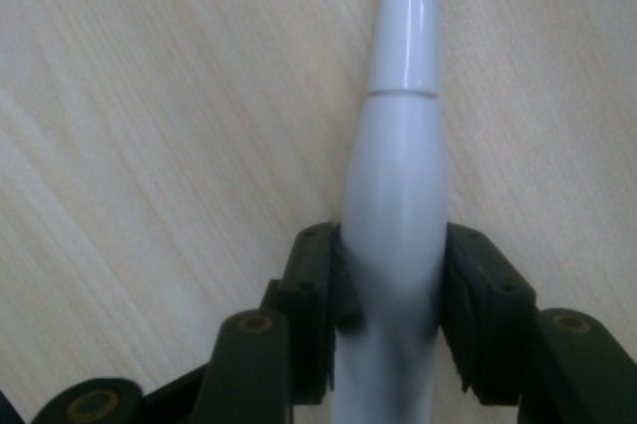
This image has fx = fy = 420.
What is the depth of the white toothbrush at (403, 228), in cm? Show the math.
Actual size: about 2.1 cm
Opposite edges: (341, 225), (445, 231)
Apparent size = sqrt((445 - 341)^2 + (231 - 225)^2) = 104 px
Depth = focal length * actual size / apparent size = 420 * 2.1 / 104 = 8.5 cm
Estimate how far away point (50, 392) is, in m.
0.125
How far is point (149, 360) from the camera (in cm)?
12.1
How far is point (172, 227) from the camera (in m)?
0.113
